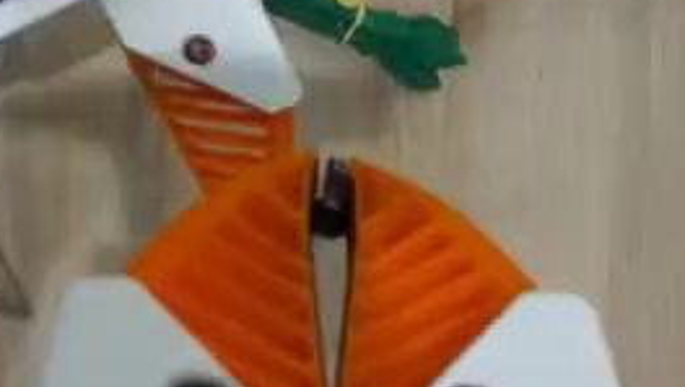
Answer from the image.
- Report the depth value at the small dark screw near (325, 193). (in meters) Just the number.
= 0.187
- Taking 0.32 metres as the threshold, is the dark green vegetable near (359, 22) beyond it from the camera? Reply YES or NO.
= YES
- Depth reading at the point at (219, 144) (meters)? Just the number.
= 0.282
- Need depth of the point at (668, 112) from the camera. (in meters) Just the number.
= 0.498
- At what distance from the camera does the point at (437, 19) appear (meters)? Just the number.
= 0.465
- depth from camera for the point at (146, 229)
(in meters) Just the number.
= 0.453
